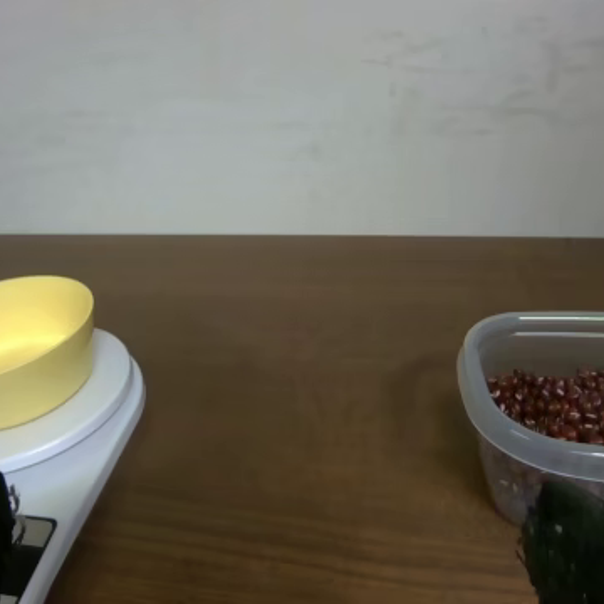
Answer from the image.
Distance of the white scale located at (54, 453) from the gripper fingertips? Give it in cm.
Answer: About 25.0 centimeters from the white scale located at (54, 453).
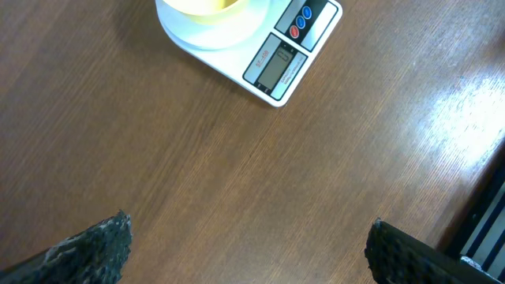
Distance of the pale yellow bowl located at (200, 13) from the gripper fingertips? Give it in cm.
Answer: About 26.6 centimeters from the pale yellow bowl located at (200, 13).
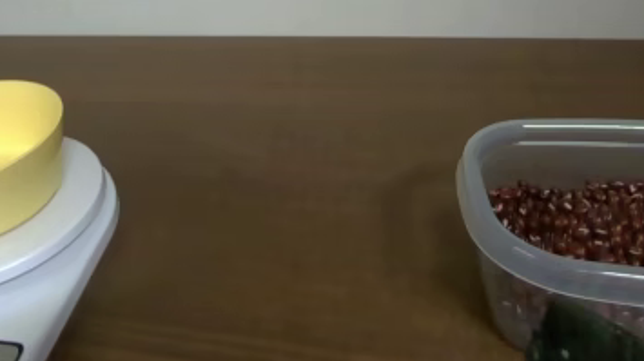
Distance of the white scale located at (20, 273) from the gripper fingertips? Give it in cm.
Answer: About 24.9 centimeters from the white scale located at (20, 273).
